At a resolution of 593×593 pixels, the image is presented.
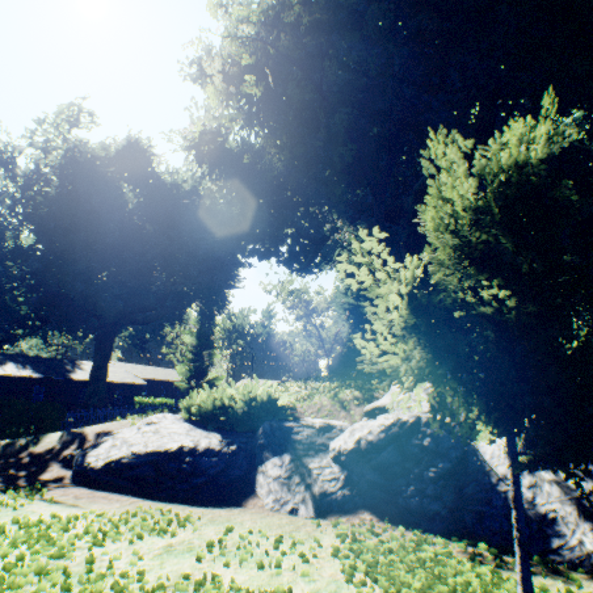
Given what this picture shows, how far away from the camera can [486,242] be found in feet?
14.9

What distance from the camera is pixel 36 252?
119ft

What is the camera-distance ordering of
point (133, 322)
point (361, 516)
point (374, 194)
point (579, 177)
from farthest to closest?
point (133, 322), point (579, 177), point (374, 194), point (361, 516)

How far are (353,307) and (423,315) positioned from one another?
122 feet

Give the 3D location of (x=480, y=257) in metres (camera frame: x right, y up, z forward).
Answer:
(1.91, 0.43, 4.54)

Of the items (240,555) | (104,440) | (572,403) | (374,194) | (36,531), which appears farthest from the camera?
(374,194)

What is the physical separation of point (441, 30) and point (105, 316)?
119 ft

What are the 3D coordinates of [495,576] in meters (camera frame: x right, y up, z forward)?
(2.26, -3.19, 5.34)

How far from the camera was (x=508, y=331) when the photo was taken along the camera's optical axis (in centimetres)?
413

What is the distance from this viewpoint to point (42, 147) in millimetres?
34683

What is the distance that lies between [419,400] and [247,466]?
5.11 meters

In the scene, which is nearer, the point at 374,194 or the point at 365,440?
the point at 365,440

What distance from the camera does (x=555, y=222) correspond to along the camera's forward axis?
4.75 meters

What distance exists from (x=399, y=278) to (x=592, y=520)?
4.46 meters

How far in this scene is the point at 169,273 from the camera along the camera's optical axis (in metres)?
39.8

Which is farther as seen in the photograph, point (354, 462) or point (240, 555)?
point (354, 462)

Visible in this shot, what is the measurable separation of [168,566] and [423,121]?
23006 mm

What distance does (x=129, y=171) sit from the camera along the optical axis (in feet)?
118

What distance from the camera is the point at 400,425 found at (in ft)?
26.5

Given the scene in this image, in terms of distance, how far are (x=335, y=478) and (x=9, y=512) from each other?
545 centimetres

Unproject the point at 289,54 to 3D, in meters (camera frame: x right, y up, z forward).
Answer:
(-0.41, 12.83, 21.20)

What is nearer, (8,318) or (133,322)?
(8,318)

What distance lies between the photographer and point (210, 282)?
4187 cm
